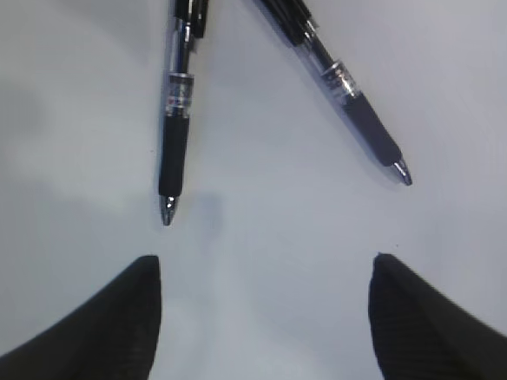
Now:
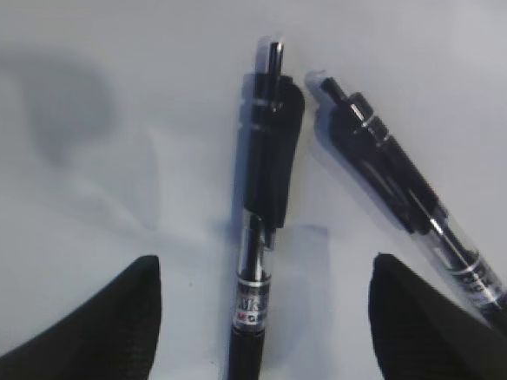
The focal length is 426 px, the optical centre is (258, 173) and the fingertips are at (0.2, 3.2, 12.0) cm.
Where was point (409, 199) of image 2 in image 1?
[291, 16]
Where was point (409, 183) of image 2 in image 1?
[289, 1]
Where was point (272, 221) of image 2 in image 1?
[195, 30]
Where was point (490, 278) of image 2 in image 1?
[347, 77]
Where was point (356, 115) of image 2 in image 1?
out of view
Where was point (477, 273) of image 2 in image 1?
[338, 70]
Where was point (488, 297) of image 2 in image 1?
[346, 89]
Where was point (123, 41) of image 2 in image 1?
out of view
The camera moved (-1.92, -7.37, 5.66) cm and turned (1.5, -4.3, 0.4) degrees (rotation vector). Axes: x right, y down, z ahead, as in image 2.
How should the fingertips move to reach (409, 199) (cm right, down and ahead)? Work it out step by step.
Same point in image 1: (291, 16)
Lens distortion: small
Corrected for the turn = (291, 16) rotated by (-1.5, 4.3, -0.4) degrees = (322, 27)
Disparity in y = 27 - 199 = -172 px
Pixels from centre = 27 - 173 = -146 px
Depth = (focal length * move down - pixels from centre * move ahead) / disparity = (426 * (-7.37) - (-146) * 5.66) / (-172) = (-3139.62 - (-826.36)) / (-172) = -2313.26 / (-172) = 13.4 cm
Right of the camera = (x - centre x) * depth / focal length = (409 - 258) * 13.4 / 426 = 4.7 cm
Down from the camera = (y - centre y) * depth / focal length = (199 - 173) * 13.4 / 426 = 0.8 cm
From the fingertips = (right, down, depth) - fingertips = (4.7, 0.8, 13.4) - (0.2, 3.2, 12.0) = (4.5, -2.4, 1.4) cm
If I closed now, would that point be between the fingertips? no
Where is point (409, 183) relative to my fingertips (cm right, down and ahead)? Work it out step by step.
Same point in image 1: (289, 1)
Lens distortion: small
Corrected for the turn = (289, 1) rotated by (-1.5, 4.3, -0.4) degrees = (320, 12)
Disparity in y = 12 - 183 = -171 px
Pixels from centre = 12 - 173 = -161 px
Depth = (focal length * move down - pixels from centre * move ahead) / disparity = (426 * (-7.37) - (-161) * 5.66) / (-171) = (-3139.62 - (-911.26)) / (-171) = -2228.36 / (-171) = 13.0 cm
Right of the camera = (x - centre x) * depth / focal length = (409 - 258) * 13.0 / 426 = 4.6 cm
Down from the camera = (y - centre y) * depth / focal length = (183 - 173) * 13.0 / 426 = 0.3 cm
From the fingertips = (right, down, depth) - fingertips = (4.6, 0.3, 13.0) - (0.2, 3.2, 12.0) = (4.4, -2.9, 1.0) cm
If I closed now, would that point be between the fingertips? no
